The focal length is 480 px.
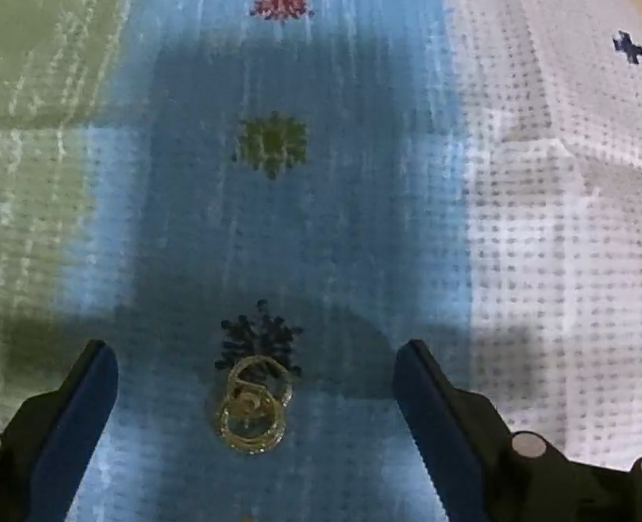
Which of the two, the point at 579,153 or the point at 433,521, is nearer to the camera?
the point at 433,521

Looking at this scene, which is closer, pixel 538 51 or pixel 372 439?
pixel 372 439

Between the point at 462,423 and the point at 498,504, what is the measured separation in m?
0.019

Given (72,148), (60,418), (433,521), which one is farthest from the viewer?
(72,148)

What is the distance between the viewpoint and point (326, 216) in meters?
0.134

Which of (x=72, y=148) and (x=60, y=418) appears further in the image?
(x=72, y=148)

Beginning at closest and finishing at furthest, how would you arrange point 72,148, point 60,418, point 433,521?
1. point 60,418
2. point 433,521
3. point 72,148

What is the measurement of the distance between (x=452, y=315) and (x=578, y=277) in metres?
0.044

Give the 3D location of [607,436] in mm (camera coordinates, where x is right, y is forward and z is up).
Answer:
(89, 121, -54)

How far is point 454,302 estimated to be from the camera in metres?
0.129

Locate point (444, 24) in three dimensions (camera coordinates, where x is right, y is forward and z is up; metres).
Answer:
(0.046, 0.152, 0.082)

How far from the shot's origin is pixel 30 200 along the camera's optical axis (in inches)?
5.09

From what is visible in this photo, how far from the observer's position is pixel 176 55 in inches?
5.67

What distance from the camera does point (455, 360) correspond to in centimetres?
12.6

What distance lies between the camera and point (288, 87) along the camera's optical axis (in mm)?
143

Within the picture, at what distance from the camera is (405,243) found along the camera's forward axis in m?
0.133

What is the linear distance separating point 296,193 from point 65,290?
7.3cm

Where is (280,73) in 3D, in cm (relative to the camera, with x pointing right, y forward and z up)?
(-1.2, 14.4, 5.9)

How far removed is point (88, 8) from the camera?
0.489ft

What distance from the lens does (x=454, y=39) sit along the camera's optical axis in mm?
151

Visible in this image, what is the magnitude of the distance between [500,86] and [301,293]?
9.6 cm

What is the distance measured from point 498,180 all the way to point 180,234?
0.096 metres

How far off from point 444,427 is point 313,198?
0.240ft
